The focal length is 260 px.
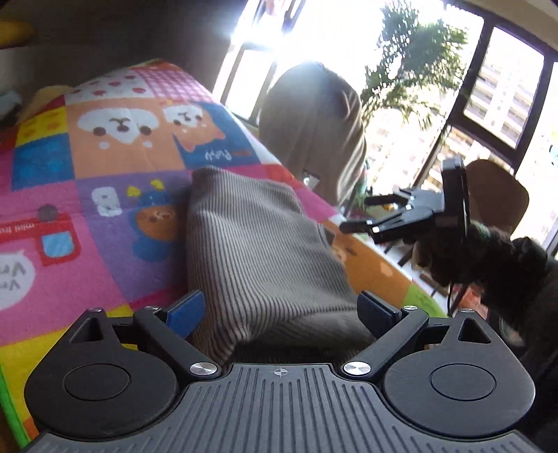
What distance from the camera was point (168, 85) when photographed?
1.676 feet

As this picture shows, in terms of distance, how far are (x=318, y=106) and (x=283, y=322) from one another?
46.59 inches

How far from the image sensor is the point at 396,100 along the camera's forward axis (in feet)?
5.541

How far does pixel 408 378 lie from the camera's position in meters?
0.053

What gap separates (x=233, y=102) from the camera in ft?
9.881

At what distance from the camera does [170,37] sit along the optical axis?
754 mm

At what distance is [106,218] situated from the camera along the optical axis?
0.268 meters

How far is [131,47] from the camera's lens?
0.874 m

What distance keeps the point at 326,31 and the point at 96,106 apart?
2.608 metres

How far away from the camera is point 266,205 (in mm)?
369

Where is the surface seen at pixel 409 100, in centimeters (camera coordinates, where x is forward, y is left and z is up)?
(167.1, -100.6, 102.0)

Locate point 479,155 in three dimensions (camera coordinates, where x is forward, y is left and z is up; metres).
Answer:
(1.576, -1.587, 0.605)

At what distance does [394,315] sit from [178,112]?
0.531 m

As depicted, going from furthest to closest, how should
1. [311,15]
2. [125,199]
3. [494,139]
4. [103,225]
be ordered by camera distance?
[311,15] > [494,139] > [125,199] > [103,225]

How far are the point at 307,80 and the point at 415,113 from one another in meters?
1.155

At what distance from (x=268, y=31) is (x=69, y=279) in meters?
3.302

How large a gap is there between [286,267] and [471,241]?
253 millimetres

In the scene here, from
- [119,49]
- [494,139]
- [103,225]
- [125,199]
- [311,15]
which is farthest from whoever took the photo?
[311,15]

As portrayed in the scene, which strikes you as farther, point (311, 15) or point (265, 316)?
point (311, 15)

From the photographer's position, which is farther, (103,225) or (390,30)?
(390,30)

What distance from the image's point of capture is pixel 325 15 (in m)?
1.998

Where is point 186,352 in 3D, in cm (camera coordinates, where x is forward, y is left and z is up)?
(7.0, 2.8, -3.6)
